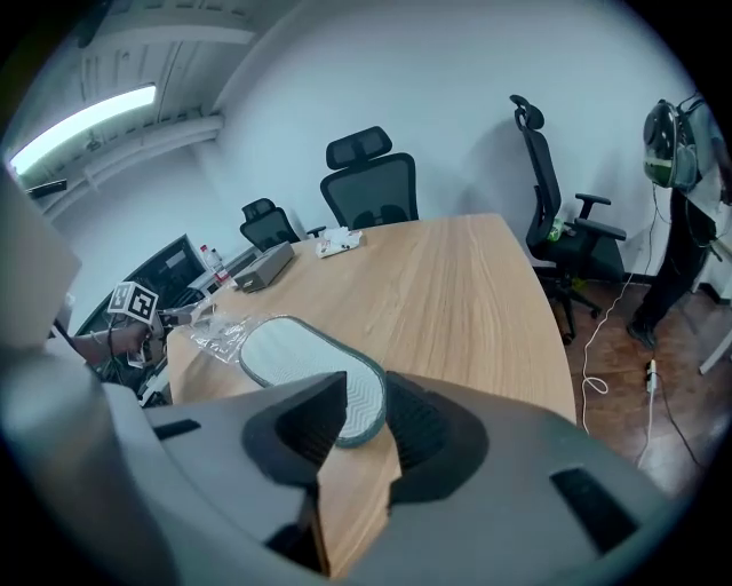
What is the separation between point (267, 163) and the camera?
1483 millimetres

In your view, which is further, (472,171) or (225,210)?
(225,210)

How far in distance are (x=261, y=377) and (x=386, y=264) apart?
1.011 ft

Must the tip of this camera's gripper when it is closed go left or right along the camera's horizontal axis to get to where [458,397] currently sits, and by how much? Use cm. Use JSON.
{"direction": "right", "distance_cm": 5.1}

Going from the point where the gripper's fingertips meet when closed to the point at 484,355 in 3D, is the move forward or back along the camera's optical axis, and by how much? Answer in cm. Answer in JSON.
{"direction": "forward", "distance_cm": 4.5}

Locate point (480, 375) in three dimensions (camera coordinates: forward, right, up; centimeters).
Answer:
(13.7, 11.3, -8.2)

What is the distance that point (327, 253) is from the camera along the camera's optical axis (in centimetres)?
53.2

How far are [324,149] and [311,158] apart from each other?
0.163 metres

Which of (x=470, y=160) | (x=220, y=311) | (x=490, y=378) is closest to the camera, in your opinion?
(x=490, y=378)

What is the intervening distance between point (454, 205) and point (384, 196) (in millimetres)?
612

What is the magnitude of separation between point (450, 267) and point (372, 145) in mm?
871

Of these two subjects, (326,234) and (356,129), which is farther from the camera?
(356,129)

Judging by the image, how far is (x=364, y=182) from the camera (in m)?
0.859

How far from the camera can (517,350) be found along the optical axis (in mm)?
138

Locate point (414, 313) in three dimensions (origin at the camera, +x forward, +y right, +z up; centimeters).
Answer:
(23.6, 7.2, -3.1)

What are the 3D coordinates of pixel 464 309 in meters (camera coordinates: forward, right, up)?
(0.208, 0.134, -0.025)

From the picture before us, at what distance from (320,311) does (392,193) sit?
82.7 cm

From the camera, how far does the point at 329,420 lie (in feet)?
0.280

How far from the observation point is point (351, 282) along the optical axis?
36.4 centimetres

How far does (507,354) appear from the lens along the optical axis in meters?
0.140

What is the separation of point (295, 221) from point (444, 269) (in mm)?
1966

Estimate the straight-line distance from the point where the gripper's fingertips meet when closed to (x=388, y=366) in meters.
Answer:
0.091

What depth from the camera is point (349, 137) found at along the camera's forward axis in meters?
0.756

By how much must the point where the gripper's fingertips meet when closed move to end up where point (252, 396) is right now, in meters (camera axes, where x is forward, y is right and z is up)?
(-0.042, -0.045, 0.004)

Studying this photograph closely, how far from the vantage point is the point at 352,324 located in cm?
25.9

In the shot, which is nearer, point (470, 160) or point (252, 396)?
point (252, 396)

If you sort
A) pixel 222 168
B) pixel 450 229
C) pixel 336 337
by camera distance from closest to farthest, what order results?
pixel 336 337 → pixel 450 229 → pixel 222 168
